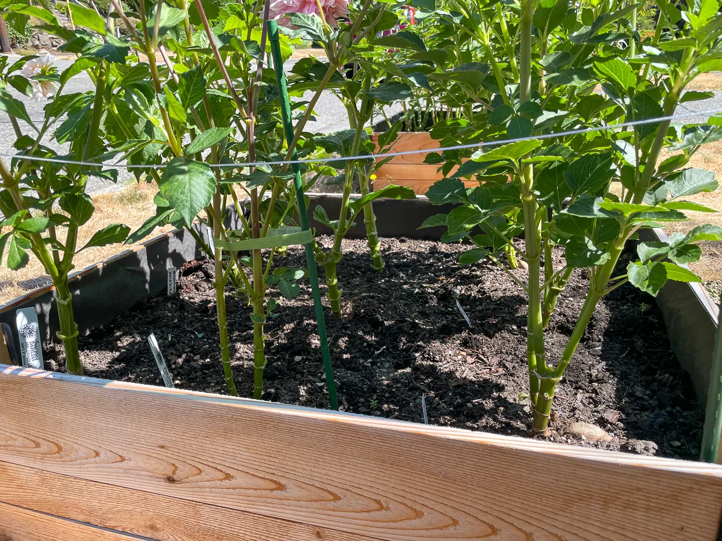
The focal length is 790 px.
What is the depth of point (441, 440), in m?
0.86
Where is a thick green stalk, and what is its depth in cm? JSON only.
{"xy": [221, 299], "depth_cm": 111.2}
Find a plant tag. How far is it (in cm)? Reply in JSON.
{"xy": [29, 338], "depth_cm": 119.2}
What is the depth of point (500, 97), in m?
0.99
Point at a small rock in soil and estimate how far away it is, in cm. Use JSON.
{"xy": [587, 432], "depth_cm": 110.9}
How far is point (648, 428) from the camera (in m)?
1.12
